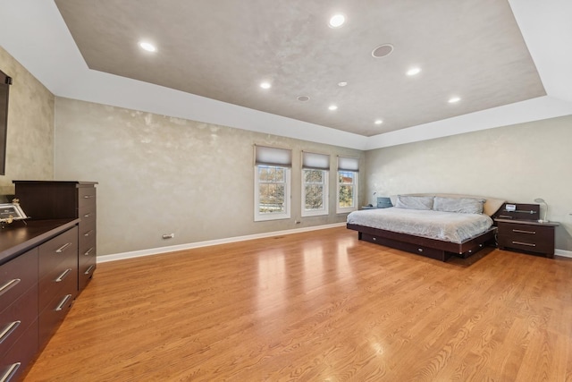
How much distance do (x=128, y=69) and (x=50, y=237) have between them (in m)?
2.39

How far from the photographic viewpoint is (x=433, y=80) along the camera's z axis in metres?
3.16

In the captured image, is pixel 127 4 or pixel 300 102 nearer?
pixel 127 4

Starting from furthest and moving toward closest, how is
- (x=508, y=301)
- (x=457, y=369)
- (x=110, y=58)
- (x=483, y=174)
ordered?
(x=483, y=174) → (x=110, y=58) → (x=508, y=301) → (x=457, y=369)

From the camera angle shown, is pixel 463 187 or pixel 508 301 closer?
pixel 508 301

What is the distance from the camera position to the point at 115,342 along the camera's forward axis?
1.67 m

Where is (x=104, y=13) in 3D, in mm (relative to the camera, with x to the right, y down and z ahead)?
(-1684, -1639, 1984)

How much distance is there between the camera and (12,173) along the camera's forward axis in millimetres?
2219

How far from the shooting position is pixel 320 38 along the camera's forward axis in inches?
89.7

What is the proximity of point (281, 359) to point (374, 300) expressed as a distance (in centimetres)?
126

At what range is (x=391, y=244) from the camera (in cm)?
432

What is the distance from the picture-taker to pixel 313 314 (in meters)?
2.04

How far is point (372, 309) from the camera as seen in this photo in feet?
6.98

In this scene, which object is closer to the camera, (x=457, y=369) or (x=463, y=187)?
(x=457, y=369)

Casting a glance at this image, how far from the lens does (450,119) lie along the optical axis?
479 cm

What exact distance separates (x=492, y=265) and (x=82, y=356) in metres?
4.98

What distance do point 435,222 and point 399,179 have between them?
2.89 metres

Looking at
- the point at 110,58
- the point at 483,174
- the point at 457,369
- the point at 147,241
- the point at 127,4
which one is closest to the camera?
the point at 457,369

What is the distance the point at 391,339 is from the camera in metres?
1.71

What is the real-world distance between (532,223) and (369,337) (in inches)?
167

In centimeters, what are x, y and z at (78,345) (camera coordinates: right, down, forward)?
(-157, 116, 161)

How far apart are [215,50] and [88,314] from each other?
119 inches

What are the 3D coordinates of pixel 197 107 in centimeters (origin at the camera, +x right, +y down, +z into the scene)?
(-163, -152, 392)
